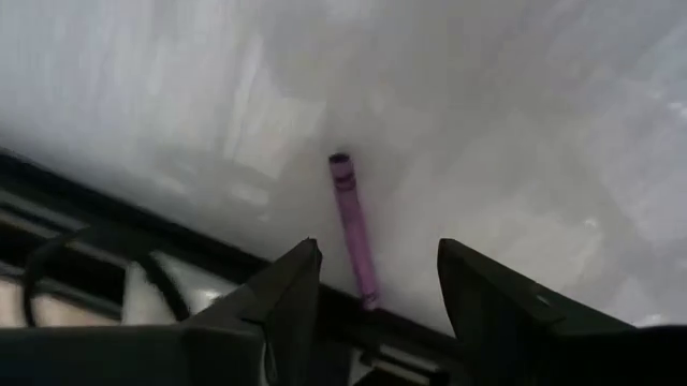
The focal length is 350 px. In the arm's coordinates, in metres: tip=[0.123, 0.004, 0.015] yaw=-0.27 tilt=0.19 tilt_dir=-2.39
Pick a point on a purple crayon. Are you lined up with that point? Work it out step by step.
Purple crayon: pixel (352, 227)
Spot straight below the gripper: (380, 216)
Error right in the image ≈ -0.010 m
Error up in the image ≈ -0.005 m
Image right, in the arm's axes = (cos(yaw), sin(yaw)) = (cos(-0.27), sin(-0.27)) = (0.964, -0.267)
Image up, in the arm's axes = (-sin(yaw), cos(yaw)) = (0.267, 0.964)
Move = error right · image right + error up · image up = -0.010 · (0.964, -0.267) + (-0.005) · (0.267, 0.964) = (-0.011, -0.002) m
Goal = tip + move = (0.123, 0.004) + (-0.011, -0.002) = (0.112, 0.002) m
Length of the move = √((-0.011)² + (-0.002)²) = 0.011 m
Lined up (within 0.02 m)? 0.011 < 0.02, so yes
